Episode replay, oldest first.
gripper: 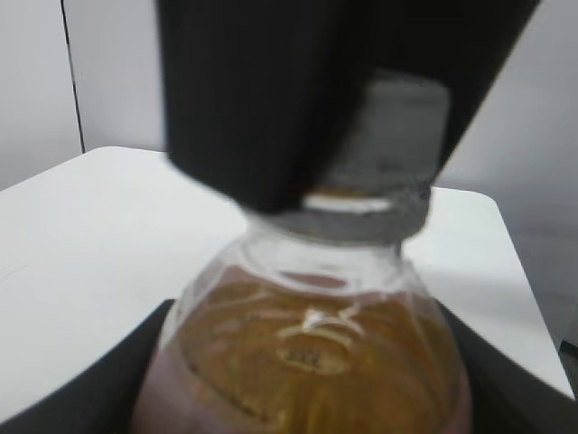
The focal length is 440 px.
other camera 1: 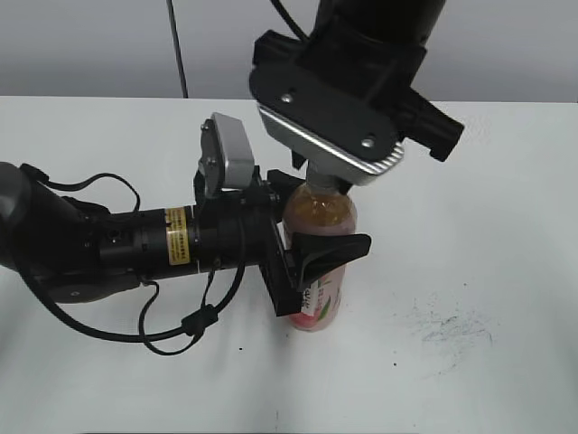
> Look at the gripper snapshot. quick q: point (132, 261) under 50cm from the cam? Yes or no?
yes
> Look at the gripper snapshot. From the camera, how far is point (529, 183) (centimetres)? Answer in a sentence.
Relative to the camera, point (529, 183) sits at a depth of 55.9cm.
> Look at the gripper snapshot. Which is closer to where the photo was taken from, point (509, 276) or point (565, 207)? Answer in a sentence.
When point (509, 276) and point (565, 207) are compared by distance to the camera, the closer is point (509, 276).
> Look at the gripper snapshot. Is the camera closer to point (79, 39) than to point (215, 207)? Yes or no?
no
